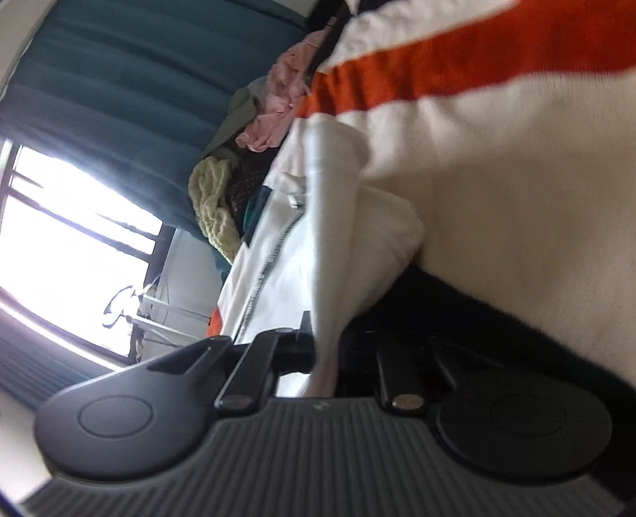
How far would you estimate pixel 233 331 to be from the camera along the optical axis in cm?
38.6

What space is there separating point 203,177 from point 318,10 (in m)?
1.08

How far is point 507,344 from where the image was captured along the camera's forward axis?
0.09 m

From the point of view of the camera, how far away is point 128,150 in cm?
122.0

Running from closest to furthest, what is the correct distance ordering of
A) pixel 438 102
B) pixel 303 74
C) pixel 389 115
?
pixel 438 102 < pixel 389 115 < pixel 303 74

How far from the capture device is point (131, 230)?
148.6 cm

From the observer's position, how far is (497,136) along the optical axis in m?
0.12

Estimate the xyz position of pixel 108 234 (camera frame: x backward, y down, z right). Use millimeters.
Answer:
(-1451, -81, -1304)

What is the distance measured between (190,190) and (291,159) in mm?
1061

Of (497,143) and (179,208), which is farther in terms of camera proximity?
(179,208)

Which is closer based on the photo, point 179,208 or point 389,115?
point 389,115

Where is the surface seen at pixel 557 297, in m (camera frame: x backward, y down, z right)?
(-0.076, 0.016, 0.078)

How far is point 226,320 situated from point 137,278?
5.006ft

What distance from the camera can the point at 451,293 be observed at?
4.88 inches

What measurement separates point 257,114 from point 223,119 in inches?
14.86

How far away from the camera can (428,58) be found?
204 mm

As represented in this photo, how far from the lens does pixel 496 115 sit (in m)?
0.13

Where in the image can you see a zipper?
(273,257)
